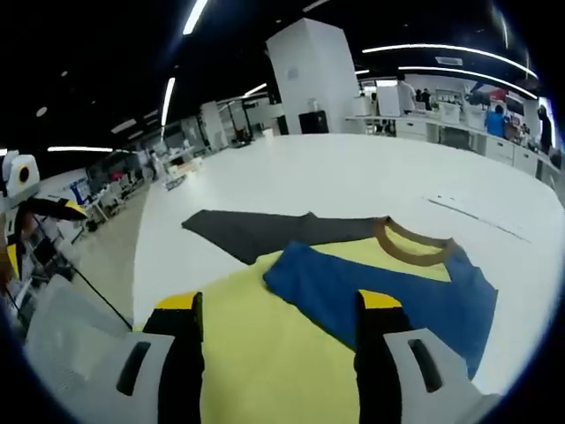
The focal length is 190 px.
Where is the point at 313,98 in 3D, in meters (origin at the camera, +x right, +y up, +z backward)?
(0.532, 1.751, -2.444)

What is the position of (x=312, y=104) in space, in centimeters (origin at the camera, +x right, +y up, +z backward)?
(52.3, 167.2, -251.2)

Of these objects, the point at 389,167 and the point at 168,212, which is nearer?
the point at 389,167

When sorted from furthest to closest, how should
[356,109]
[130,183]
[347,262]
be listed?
[130,183] > [356,109] > [347,262]

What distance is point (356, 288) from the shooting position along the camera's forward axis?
0.195 metres

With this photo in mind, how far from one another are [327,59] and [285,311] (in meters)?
3.153

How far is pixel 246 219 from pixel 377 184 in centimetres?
32.3

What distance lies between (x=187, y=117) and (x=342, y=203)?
6.134 meters

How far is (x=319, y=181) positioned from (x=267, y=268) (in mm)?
317

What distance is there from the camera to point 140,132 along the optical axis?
170.92 inches

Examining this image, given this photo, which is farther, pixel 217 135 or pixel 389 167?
pixel 217 135

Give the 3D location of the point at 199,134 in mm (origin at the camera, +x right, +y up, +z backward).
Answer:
(-2549, 2492, -5206)

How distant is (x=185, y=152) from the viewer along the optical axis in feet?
16.122

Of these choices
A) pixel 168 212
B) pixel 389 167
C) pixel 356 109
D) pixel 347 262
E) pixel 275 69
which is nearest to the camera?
pixel 347 262

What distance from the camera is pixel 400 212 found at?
0.973 feet

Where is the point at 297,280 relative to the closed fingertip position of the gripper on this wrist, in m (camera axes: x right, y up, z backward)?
(0.013, -0.030, -0.098)

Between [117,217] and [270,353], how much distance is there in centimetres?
535.7

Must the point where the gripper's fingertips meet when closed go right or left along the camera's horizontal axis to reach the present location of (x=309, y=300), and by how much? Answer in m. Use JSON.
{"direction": "right", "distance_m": 0.024}

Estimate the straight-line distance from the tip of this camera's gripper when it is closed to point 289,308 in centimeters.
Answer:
9.0

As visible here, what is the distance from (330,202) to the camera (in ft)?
1.271

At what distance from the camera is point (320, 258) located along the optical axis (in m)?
0.251

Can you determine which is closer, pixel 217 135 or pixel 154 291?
pixel 154 291

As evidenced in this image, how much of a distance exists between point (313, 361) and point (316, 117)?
2.748 meters

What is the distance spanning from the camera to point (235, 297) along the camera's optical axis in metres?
0.227

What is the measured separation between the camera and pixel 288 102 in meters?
2.867

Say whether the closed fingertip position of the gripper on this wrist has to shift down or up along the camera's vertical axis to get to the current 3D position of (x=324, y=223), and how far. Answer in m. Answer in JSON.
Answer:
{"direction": "up", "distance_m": 0.037}

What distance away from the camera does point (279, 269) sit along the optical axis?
0.246m
